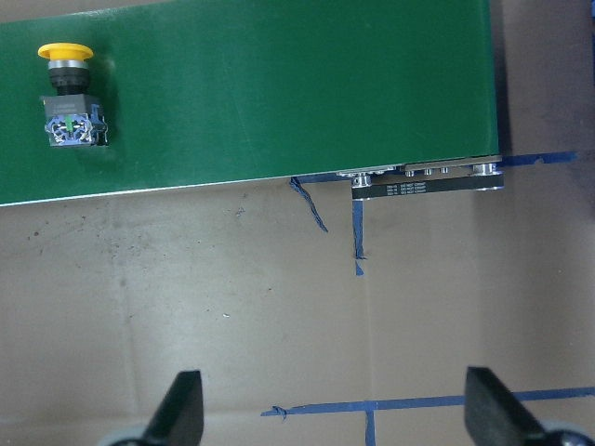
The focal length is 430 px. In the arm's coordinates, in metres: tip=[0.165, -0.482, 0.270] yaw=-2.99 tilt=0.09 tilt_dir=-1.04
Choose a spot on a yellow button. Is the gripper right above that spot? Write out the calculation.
Yellow button: at (54, 51)
Where the gripper would land: (321, 272)
Offset right in the picture ~ -0.210 m
Offset up in the picture ~ 0.194 m
Picture right, in the arm's axes = (cos(yaw), sin(yaw)) = (cos(-2.99), sin(-2.99)) = (-0.989, -0.151)
Picture up, in the arm's axes = (-sin(yaw), cos(yaw)) = (0.151, -0.989)
Move = offset right * picture right + offset up * picture up = -0.210 * (-0.989, -0.151) + 0.194 * (0.151, -0.989) = (0.237, -0.160) m
Goal = tip + move = (0.165, -0.482) + (0.237, -0.160) = (0.402, -0.642) m
Length of the move = sqrt(0.237**2 + (-0.160)**2) = 0.286 m
Lined up (within 0.02 m)? 0.286 >= 0.02, so no
